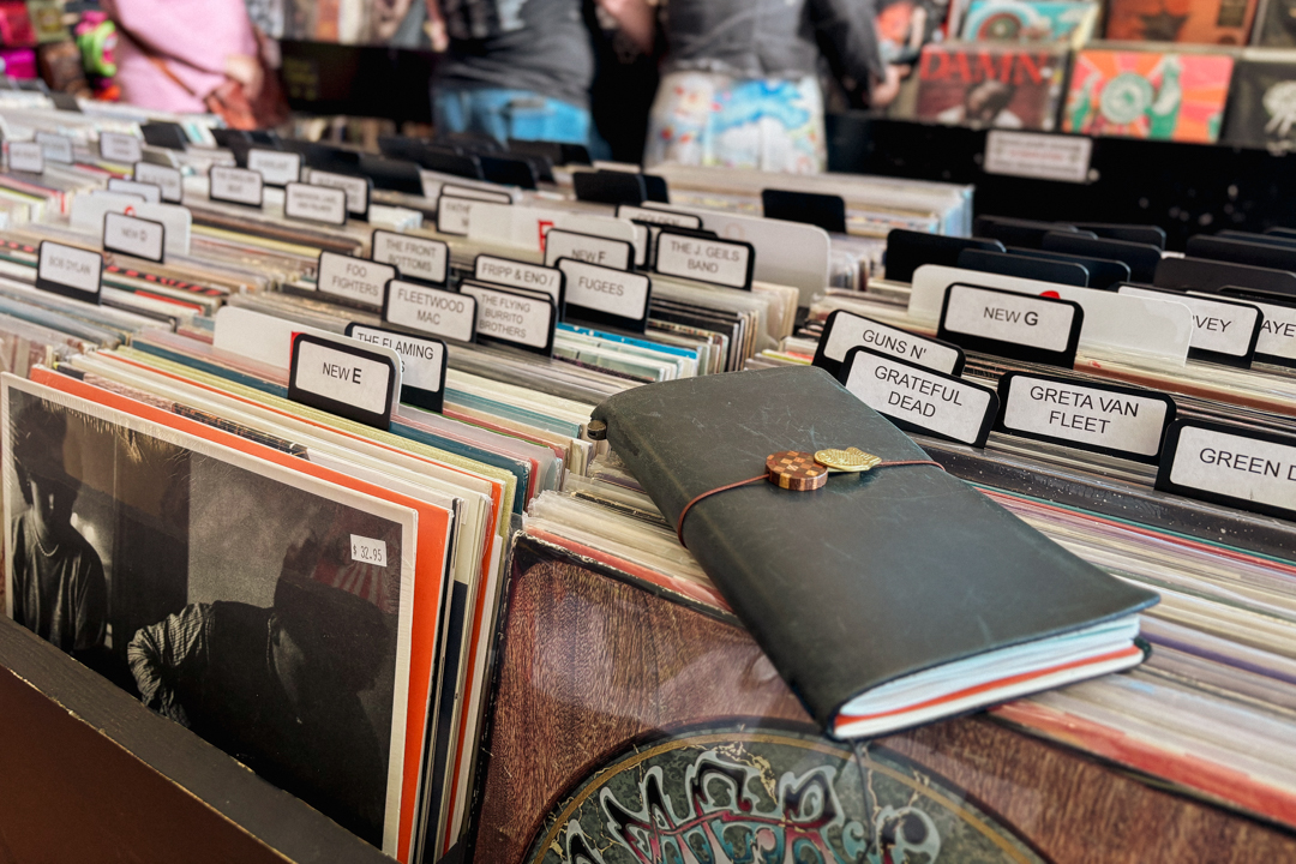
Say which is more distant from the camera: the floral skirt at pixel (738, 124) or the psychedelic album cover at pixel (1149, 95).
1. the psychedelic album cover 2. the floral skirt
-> 2.
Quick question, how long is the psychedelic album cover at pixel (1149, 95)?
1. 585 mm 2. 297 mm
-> 2.
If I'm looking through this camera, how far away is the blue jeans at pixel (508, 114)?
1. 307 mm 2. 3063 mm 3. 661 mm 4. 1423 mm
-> 2.
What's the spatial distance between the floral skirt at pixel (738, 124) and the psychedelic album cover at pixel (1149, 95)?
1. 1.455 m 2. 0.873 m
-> 2.
